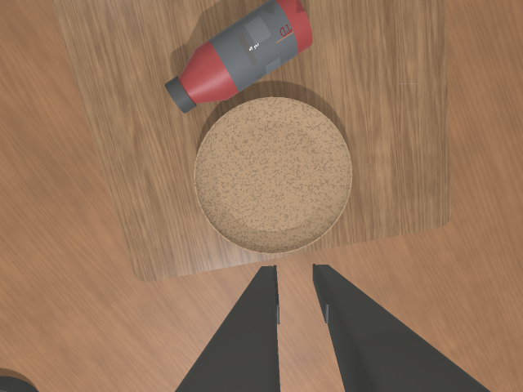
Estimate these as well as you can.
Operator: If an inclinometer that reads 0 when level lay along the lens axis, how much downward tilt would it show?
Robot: about 77 degrees
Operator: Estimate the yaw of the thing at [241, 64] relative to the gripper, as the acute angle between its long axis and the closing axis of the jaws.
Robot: about 29 degrees
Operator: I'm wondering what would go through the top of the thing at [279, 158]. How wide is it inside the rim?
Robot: about 15.9 cm
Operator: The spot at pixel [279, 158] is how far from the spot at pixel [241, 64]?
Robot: about 10.0 cm
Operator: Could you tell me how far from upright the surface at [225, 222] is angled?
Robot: about 59 degrees
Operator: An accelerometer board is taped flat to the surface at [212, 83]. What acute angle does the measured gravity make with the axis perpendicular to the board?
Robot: about 35 degrees
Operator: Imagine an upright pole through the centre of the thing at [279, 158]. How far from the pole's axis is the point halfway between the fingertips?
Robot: about 1.5 cm
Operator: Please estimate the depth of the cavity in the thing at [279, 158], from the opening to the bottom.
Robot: about 1.4 cm
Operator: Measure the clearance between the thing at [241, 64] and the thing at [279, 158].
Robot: about 1.0 cm
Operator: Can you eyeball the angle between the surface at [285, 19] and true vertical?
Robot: about 89 degrees
